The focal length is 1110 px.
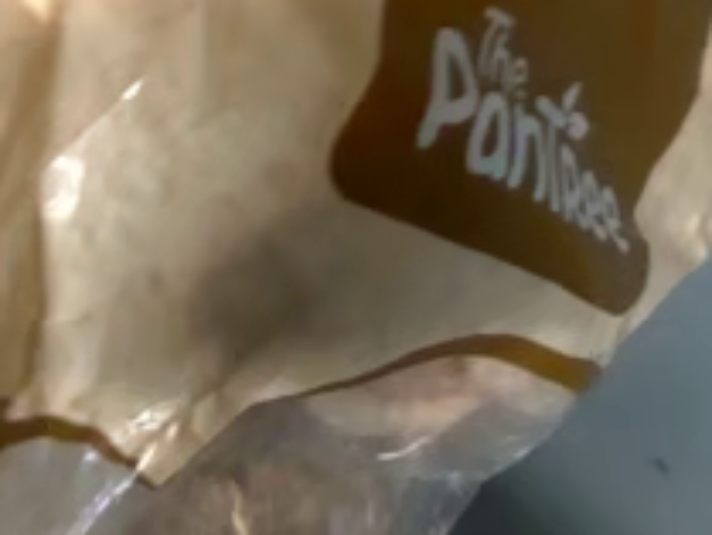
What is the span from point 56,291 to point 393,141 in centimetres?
3.8

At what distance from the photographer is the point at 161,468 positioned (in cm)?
14.1

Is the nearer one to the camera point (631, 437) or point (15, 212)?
point (15, 212)

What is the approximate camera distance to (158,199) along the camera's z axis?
11.1cm

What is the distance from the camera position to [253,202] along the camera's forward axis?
4.51 inches

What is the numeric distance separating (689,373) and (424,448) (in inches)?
2.69

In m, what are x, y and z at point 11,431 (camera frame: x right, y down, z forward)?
(-0.038, 0.018, 0.122)

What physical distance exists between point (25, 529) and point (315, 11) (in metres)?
0.07

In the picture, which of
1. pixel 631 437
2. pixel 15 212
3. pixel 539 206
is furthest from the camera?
pixel 631 437

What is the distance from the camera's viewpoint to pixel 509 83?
128mm

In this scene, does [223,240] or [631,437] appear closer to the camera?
[223,240]

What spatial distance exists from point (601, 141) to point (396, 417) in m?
0.05

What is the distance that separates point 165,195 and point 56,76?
0.67 inches

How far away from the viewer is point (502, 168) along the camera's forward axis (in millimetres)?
129

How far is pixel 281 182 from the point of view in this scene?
11.4 centimetres

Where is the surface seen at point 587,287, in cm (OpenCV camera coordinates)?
(3.1, 0.3, 15.0)

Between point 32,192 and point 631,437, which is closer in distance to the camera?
point 32,192

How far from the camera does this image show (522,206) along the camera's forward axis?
0.13 metres

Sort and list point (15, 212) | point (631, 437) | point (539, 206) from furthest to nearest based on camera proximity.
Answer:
point (631, 437) → point (539, 206) → point (15, 212)

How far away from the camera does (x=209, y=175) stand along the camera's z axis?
0.11 meters

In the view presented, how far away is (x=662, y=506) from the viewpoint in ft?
0.68

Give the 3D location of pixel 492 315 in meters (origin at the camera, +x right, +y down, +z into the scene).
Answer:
(0.018, 0.006, 0.145)
